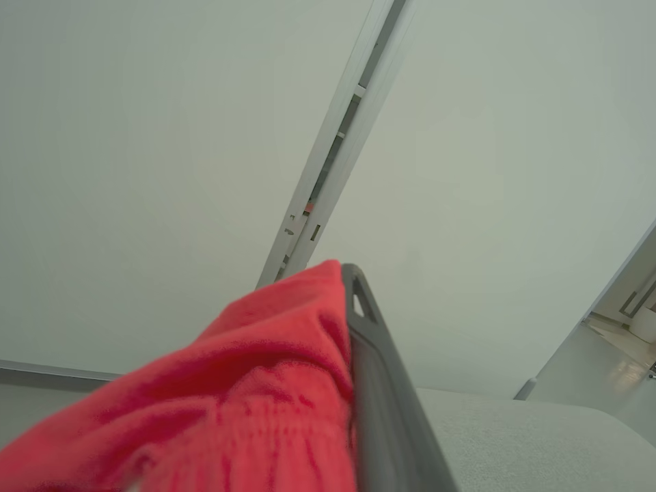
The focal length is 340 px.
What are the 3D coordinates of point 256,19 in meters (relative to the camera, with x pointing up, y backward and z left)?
(0.334, -0.486, 0.105)

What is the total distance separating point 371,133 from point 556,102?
1.362ft

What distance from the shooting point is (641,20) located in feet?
2.15

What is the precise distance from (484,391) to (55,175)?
1.22 meters

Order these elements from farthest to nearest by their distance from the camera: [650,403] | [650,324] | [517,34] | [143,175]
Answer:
[650,324] > [650,403] > [517,34] > [143,175]

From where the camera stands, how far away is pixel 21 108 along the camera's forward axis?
1.475 feet

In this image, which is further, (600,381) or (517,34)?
(600,381)

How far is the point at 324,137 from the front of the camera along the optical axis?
1.958 feet

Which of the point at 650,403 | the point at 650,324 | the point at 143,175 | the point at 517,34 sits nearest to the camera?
the point at 143,175

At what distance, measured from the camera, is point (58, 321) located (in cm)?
58.9

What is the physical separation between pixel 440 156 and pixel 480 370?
2.267 feet

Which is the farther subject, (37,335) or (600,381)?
(600,381)

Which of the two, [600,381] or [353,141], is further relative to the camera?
[600,381]

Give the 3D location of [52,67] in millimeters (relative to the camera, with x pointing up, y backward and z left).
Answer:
(244, -440, 377)

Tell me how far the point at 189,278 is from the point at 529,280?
0.85 meters

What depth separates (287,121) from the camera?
56.6 centimetres

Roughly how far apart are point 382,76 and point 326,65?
9.8 centimetres

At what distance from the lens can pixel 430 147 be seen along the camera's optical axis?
2.156 ft

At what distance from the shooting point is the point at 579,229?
2.871 feet

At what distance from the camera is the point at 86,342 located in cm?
62.1

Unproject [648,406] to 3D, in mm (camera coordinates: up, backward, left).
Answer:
(-1091, -2179, -2183)

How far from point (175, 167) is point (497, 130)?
2.027 feet

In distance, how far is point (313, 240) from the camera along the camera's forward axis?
675 millimetres
